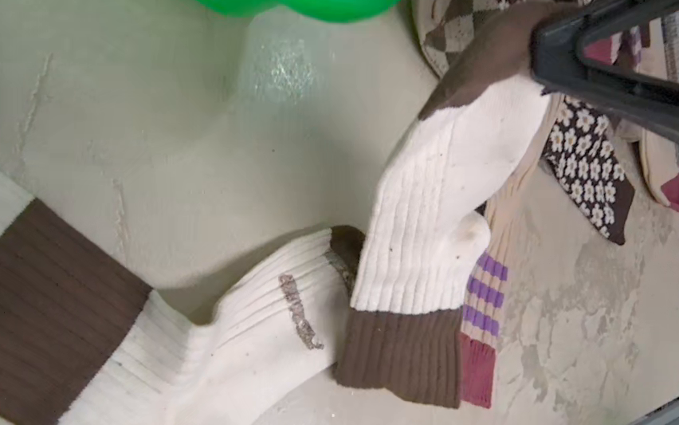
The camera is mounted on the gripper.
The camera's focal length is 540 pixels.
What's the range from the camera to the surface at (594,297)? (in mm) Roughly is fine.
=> 490 mm
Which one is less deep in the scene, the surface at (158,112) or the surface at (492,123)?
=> the surface at (492,123)
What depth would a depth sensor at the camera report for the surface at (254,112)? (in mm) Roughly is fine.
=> 306 mm
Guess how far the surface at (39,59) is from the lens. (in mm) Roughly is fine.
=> 249 mm
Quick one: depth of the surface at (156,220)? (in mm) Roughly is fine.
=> 267 mm
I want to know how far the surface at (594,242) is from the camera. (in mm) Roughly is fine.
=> 503 mm
